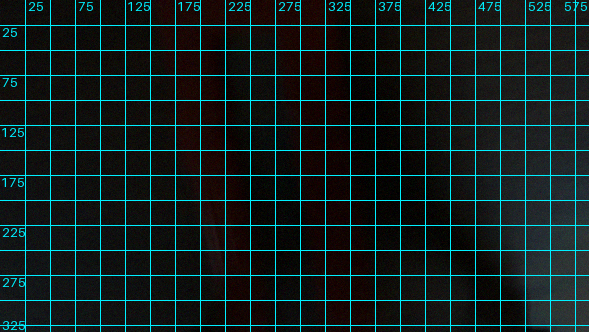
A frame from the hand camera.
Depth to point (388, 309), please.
0.095 meters.
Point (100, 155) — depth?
0.091 meters.
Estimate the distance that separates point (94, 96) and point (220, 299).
0.039 meters.
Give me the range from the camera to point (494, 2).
0.077 meters.
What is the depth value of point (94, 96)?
0.088 meters.
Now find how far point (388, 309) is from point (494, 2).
0.056 meters.
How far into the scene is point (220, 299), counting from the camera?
0.091 meters.
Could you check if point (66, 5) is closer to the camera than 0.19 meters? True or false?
True.
